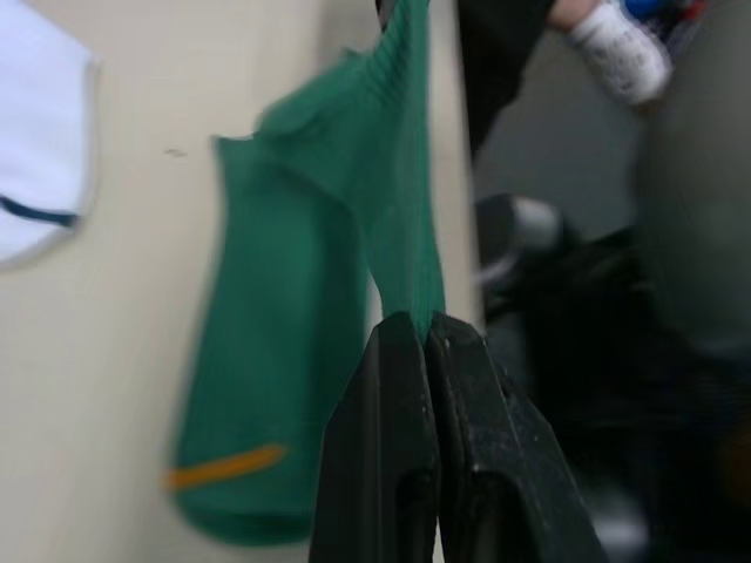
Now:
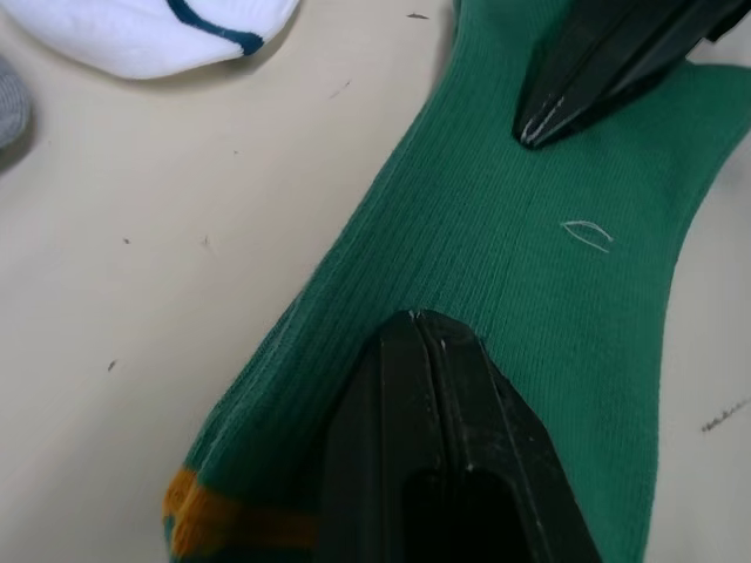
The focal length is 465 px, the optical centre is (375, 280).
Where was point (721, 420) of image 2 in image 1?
hidden
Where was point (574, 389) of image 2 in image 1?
[290, 368]
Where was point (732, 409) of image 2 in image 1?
hidden
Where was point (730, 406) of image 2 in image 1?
hidden
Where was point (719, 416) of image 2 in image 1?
hidden
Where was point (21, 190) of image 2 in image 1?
out of view
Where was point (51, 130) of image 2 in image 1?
out of view
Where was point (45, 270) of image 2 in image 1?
out of view
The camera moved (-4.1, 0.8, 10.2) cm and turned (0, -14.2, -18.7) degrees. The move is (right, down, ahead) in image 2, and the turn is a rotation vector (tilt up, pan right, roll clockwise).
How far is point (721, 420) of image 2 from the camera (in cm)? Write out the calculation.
Match in image 1: hidden, so can't triangulate
Estimated depth ~ 11.1 cm
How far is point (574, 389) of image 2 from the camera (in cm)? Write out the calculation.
Match in image 1: (290, 368)
Lens distortion: small
Corrected for the turn = (290, 368) rotated by (0, 14.2, 18.7) degrees = (381, 353)
Shift in x = 381 - 574 = -193 px
Pixels from centre = 381 - 375 = 6 px
Depth = (focal length * move right - pixels from centre * move ahead) / shift = (465 * (-4.1) - 6 * 10.2) / (-193) = (-1906.5 - 61.2) / (-193) = -1967.7 / (-193) = 10.2 cm
